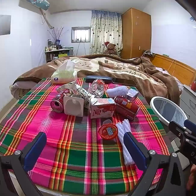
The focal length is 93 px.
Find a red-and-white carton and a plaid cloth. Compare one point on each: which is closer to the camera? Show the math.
Red-and-white carton: pixel (102, 109), depth ≈ 25.6 cm
Plaid cloth: pixel (71, 151), depth ≈ 18.6 cm
Comparison: 18.6 < 25.6
Answer: plaid cloth
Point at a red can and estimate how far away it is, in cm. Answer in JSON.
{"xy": [59, 100], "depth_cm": 27.2}
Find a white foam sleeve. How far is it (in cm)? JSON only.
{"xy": [121, 135], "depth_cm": 19.9}
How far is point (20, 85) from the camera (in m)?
0.64
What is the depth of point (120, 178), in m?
0.13
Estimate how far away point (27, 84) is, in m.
0.64
